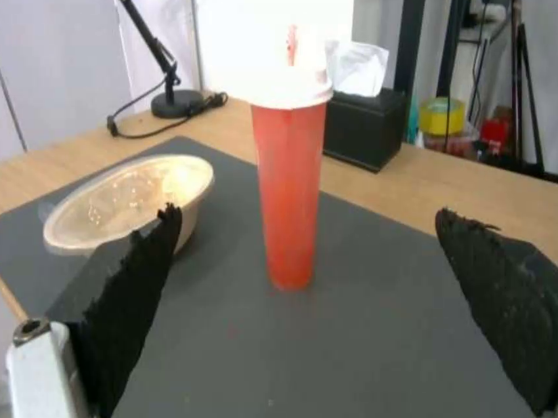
When you look at this picture and think about how far things are from the camera, which would you say is nearer, the cup seen at (290, 180) or the bowl seen at (128, 195)? cup
Who's farther from the camera here, the spot at (364, 141) or the spot at (353, 246)? spot at (364, 141)
Please compute the straight-line distance between the spot at (64, 19) and the bowl seen at (128, 195). Report lengths in meters. Number only. 0.889
is the spot at (64, 19) further away than 0.5 meters from cam
(Y/N) Y
